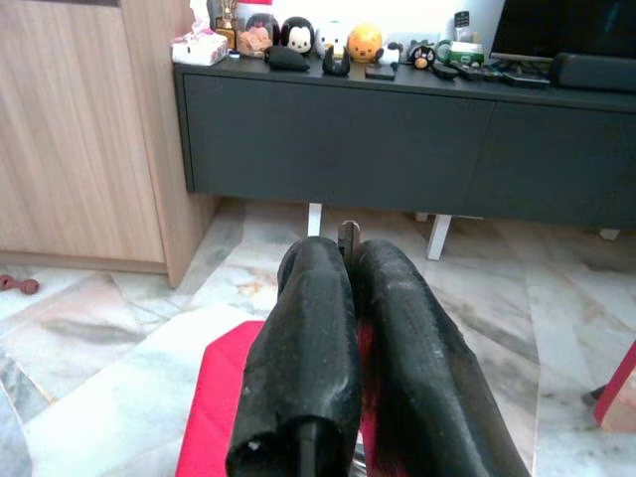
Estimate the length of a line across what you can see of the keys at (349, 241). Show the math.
True size ≈ 1.1 cm
Edge pixels: (349, 221), (349, 266)
Size in pixels = 266 − 221 = 45 px
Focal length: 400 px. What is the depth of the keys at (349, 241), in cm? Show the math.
Distance from the camera = focal length × true size ÷ size in pixels = 400 × 1.1 ÷ 45 = 9.8 cm
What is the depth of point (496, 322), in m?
1.067
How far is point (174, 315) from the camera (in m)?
1.008
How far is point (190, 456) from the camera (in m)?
0.297
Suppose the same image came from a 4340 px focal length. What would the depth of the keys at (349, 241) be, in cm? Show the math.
Distance from the camera = focal length × true size ÷ size in pixels = 4340 × 1.1 ÷ 45 = 106.1 cm
